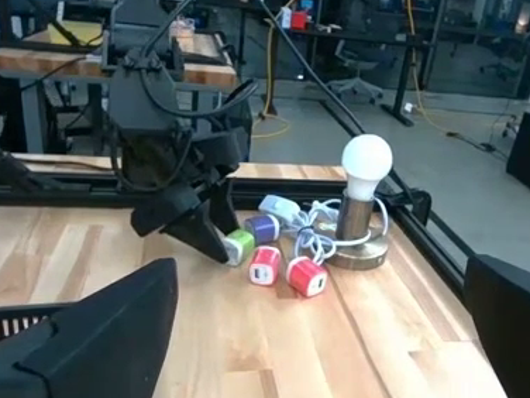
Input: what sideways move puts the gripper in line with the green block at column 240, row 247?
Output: 2.7in left
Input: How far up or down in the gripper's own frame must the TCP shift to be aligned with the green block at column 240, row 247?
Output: 6.8in down
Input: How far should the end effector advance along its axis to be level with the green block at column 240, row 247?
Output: approx. 15.0in
